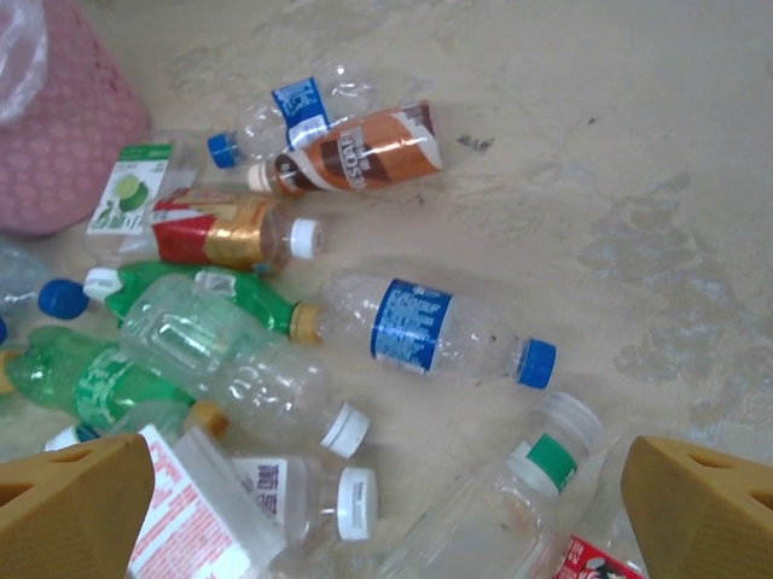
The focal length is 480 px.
Should a gripper that must stay clear of the green bottle at [74, 373] avoid moving left from the orange-brown bottle at [202, 226], as seen by the camera? -> Yes
Scanning this image left to right, as in English, would you reach the white-capped bottle at [184, 331] before or after the centre? -> Before
Reading the image from its left edge, does the orange-brown bottle at [202, 226] come later than the green bottle at [74, 373]? -> Yes
